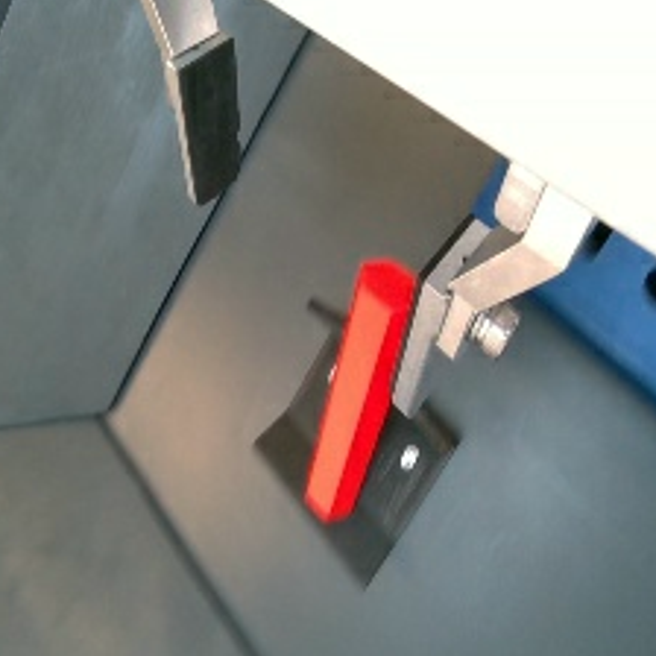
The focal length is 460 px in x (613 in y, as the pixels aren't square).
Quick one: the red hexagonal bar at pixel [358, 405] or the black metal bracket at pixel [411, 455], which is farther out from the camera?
The black metal bracket.
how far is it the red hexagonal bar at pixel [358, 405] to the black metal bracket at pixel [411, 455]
3 inches.
